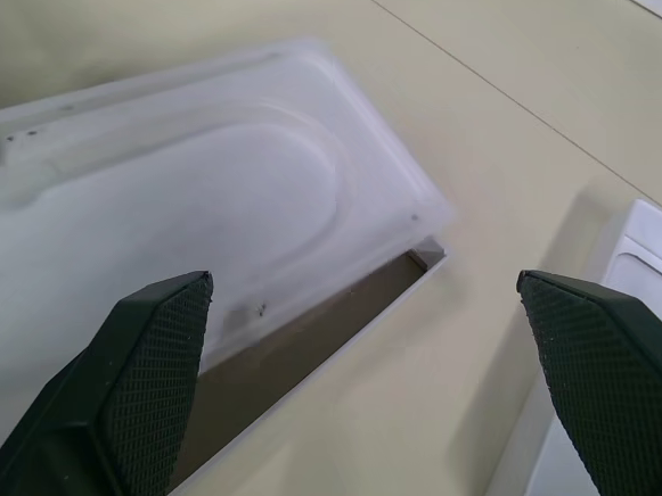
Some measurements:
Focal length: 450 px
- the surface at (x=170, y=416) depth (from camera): 7.4 cm
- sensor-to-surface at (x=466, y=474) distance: 15.6 cm
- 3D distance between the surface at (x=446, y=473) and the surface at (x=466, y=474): 0.8 cm
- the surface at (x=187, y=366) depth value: 8.4 cm
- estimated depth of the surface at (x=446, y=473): 15.5 cm
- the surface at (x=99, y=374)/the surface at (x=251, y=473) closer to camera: the surface at (x=99, y=374)
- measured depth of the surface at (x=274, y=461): 13.8 cm
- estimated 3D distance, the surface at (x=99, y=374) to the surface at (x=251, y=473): 9.0 cm
